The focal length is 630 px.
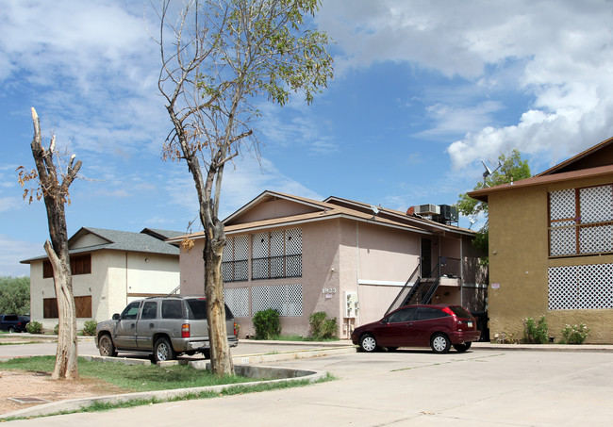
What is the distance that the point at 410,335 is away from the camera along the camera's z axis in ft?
60.8

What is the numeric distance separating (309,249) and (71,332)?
15.7 meters

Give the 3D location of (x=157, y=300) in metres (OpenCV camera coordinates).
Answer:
(-3.87, 2.26, 16.38)

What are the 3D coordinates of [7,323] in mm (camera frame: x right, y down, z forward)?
(-22495, 8289, 47219)

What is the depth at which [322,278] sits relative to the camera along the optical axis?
26359 millimetres

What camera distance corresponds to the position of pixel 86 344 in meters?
27.2

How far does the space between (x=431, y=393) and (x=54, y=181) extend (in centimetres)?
802

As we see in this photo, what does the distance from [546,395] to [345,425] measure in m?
3.76

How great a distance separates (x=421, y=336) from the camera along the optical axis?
18359 millimetres

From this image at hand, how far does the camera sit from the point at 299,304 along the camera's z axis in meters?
27.4

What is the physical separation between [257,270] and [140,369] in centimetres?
1588

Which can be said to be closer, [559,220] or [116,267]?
[559,220]

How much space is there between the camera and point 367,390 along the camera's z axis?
34.2 ft

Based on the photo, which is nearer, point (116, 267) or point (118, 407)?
point (118, 407)

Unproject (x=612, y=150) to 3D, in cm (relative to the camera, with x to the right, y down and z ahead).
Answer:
(1048, -216, 2153)

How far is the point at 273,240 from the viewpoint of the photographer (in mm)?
28984

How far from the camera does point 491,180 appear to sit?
104ft

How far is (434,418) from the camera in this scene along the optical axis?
305 inches

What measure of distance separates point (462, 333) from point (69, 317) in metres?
10.6

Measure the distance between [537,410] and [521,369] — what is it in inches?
216

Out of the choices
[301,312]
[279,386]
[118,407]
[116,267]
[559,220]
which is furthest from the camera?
[116,267]

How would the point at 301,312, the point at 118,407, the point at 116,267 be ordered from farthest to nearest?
the point at 116,267 → the point at 301,312 → the point at 118,407
